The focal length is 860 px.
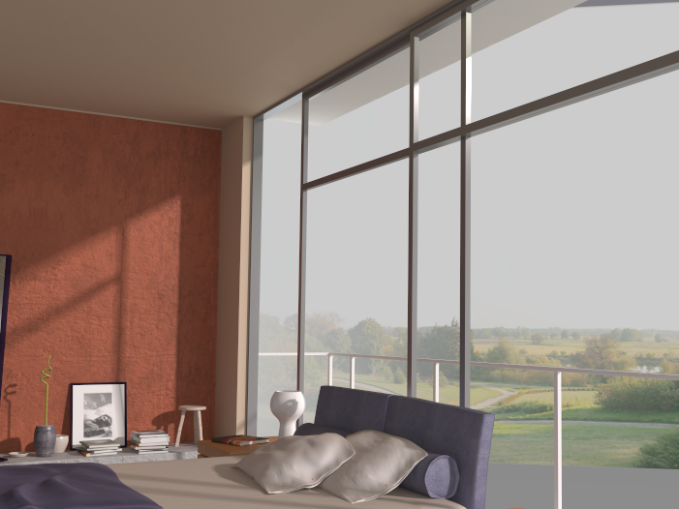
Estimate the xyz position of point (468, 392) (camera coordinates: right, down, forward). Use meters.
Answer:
(0.70, 0.75, 4.63)

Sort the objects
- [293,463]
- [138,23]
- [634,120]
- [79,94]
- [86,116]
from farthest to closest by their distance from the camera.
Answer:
1. [634,120]
2. [86,116]
3. [79,94]
4. [138,23]
5. [293,463]

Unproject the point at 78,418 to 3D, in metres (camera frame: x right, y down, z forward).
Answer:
(-2.18, 1.38, 7.32)

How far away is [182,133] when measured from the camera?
26.1 feet

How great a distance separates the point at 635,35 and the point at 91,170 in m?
19.6

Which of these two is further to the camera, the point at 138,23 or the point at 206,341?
the point at 206,341

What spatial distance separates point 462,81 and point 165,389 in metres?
4.27

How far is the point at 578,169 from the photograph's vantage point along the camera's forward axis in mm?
23425

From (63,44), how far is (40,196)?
75.7 inches

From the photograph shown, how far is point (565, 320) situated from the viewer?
76.0ft

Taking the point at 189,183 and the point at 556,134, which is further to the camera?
the point at 556,134

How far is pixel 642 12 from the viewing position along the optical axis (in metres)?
23.4

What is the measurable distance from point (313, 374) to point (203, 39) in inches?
773

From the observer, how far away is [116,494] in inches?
145

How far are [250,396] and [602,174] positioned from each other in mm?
18075

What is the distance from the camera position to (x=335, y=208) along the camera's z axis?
24.9m

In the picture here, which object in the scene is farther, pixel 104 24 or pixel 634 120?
pixel 634 120

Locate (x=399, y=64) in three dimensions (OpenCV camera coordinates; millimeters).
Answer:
(424, -1337, 6038)

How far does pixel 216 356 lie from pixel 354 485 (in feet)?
14.3

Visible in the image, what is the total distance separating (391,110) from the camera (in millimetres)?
24782

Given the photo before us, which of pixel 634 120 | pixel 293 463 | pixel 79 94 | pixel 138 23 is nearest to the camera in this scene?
pixel 293 463

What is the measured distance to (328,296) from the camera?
2473 cm

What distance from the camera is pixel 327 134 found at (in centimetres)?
2516
